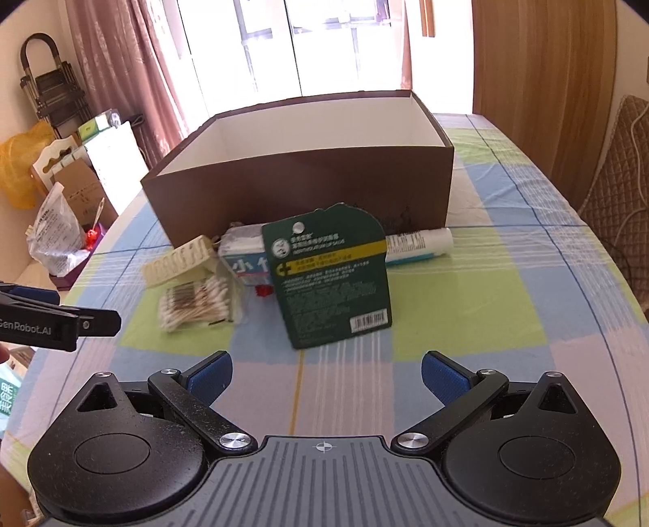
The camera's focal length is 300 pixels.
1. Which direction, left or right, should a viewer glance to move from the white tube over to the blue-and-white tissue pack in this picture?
left
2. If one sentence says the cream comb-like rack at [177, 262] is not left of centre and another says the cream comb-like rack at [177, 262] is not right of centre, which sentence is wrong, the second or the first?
the first
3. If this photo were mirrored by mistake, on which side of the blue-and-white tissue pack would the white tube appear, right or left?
left
